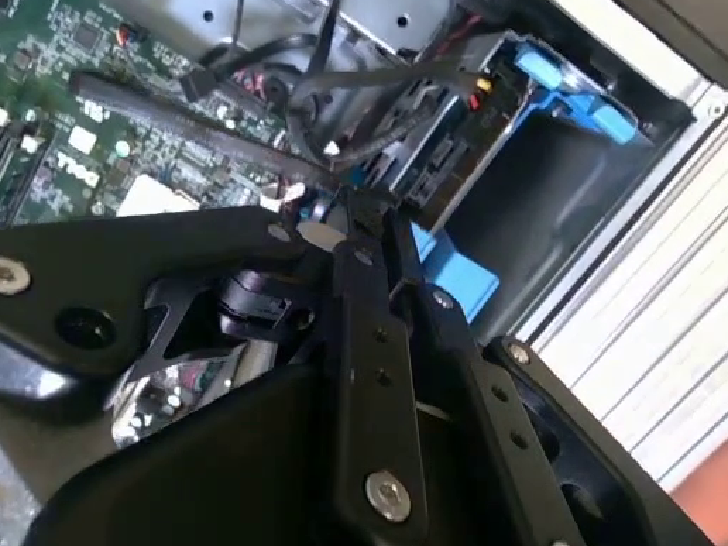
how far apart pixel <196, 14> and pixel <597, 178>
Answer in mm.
233 mm

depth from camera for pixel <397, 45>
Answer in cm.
23.5 cm

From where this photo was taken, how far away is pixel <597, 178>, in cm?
22.6 cm

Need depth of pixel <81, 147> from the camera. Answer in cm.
31.9 cm

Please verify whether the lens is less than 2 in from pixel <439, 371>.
no

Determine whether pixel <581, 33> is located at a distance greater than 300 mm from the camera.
no

